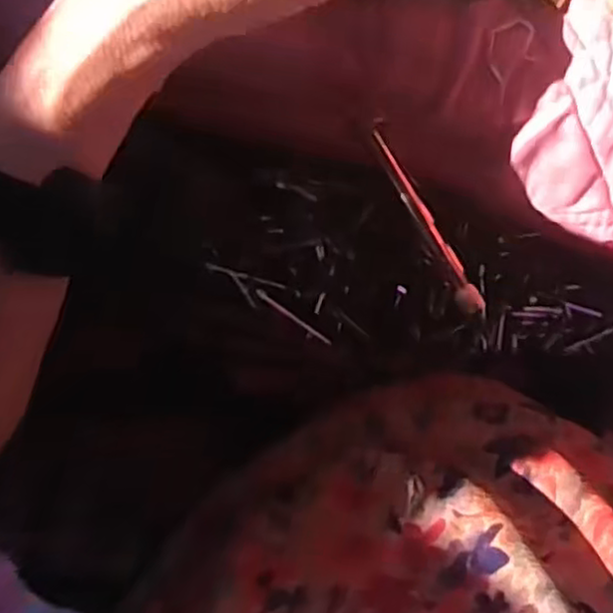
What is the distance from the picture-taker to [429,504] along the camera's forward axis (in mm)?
350

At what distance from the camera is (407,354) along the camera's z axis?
0.69 m

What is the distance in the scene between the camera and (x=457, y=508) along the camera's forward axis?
33.7cm

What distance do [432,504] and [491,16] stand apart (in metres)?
0.24

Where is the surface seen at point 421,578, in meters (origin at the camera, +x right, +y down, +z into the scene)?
(0.054, 0.113, 0.319)

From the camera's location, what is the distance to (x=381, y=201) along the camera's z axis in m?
0.64

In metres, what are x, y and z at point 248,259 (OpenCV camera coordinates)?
(-0.052, -0.056, 0.760)

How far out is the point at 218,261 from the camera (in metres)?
0.76

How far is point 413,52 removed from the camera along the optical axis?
0.32 meters

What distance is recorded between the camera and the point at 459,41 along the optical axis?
1.034 feet

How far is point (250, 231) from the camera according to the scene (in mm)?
753

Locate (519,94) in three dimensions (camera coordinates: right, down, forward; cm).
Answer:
(10.7, -10.7, 32.2)

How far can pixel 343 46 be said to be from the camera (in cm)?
32.1
